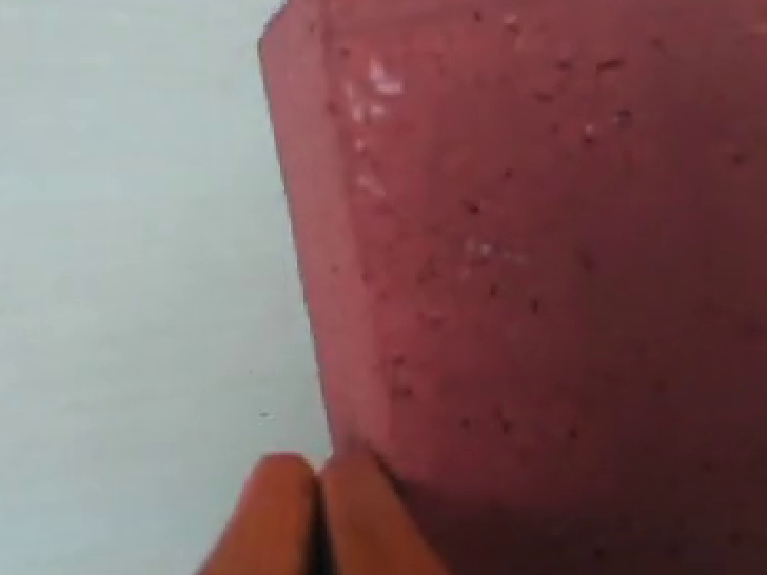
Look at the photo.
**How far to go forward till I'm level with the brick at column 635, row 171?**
Around 0.8 centimeters.

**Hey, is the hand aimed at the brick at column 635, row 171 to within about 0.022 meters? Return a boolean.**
False

